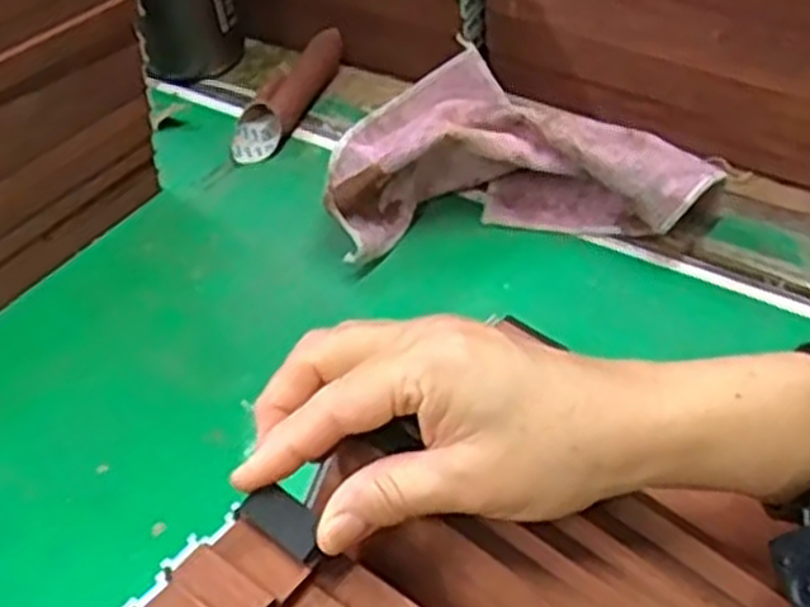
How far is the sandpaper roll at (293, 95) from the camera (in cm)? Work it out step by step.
Endpoints: (339, 31), (234, 162)
Physical size ~ 11.9 cm
Apparent size = sqrt((339 - 234)**2 + (162 - 31)**2) = 168 px
Focal length ~ 950 px
Depth = focal length * physical size / apparent size = 950 * 11.9 / 168 = 67.3 cm
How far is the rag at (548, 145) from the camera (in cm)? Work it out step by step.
Endpoints: (326, 208), (721, 170)
Physical size ~ 24.9 cm
Apparent size = sqrt((721 - 326)**2 + (208 - 170)**2) = 397 px
Depth = focal length * physical size / apparent size = 950 * 24.9 / 397 = 59.6 cm
